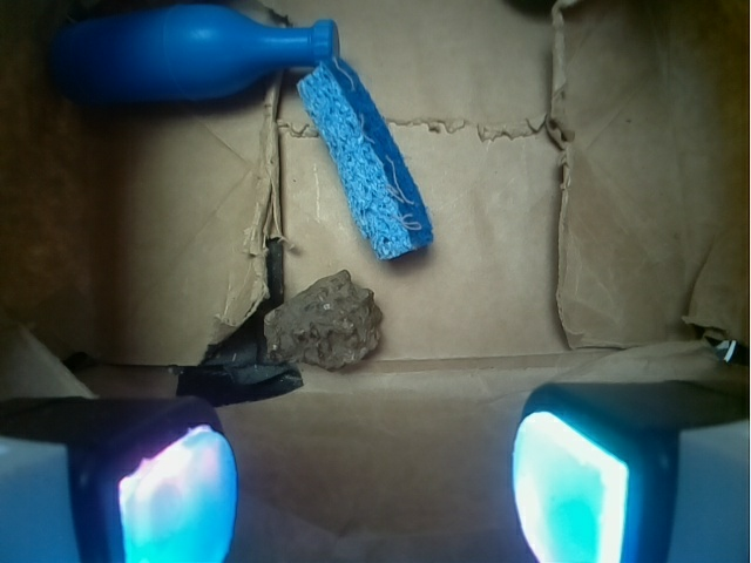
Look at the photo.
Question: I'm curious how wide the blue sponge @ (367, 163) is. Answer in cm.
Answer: Maybe 2.1 cm.

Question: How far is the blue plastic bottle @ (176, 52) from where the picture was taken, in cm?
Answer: That's 13.0 cm.

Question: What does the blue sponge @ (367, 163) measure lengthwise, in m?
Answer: Probably 0.069 m.

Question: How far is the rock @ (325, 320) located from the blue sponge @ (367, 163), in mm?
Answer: Around 53 mm.

